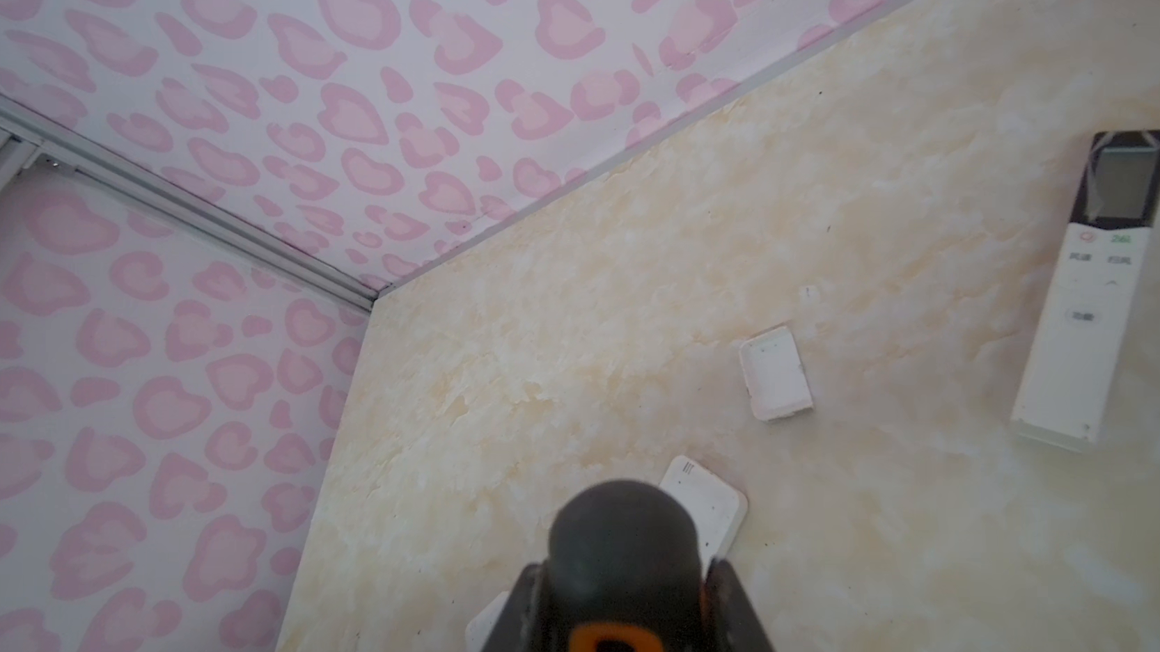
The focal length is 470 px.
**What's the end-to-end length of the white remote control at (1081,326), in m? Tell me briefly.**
That's around 0.153 metres.

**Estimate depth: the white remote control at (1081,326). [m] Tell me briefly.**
Close to 0.214 metres.

